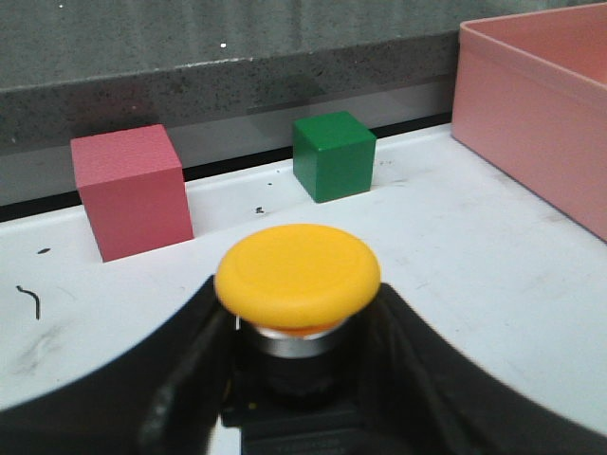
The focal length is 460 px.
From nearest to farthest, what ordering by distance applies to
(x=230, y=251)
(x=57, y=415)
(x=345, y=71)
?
(x=57, y=415)
(x=230, y=251)
(x=345, y=71)

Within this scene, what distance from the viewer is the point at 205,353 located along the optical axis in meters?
0.085

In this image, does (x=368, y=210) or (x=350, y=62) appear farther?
(x=350, y=62)

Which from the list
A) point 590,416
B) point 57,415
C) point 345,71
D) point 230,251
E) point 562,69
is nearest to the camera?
point 57,415

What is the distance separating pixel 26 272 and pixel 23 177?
71 mm

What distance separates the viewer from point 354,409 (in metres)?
0.104

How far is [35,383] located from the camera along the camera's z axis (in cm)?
23.3

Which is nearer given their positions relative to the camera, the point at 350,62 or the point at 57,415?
the point at 57,415

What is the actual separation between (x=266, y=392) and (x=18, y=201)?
30.4cm

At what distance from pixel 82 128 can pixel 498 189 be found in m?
0.315

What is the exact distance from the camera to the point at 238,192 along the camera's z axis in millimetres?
366

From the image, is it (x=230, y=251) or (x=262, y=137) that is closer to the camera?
(x=230, y=251)

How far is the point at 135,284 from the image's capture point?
28.7 centimetres

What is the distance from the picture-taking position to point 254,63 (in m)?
0.345

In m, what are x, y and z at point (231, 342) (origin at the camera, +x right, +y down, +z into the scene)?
(-0.016, 0.030, 0.102)

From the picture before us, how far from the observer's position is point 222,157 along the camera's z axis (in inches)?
14.93

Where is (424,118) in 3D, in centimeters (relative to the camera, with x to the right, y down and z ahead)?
(11.6, -8.5, 44.9)

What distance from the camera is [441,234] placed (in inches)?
13.06

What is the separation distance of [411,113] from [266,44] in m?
0.152

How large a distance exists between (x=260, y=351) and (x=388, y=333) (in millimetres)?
28

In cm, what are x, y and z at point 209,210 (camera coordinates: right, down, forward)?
(-7.1, 0.3, 34.7)

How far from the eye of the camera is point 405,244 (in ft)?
1.062

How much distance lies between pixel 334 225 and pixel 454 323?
0.109m
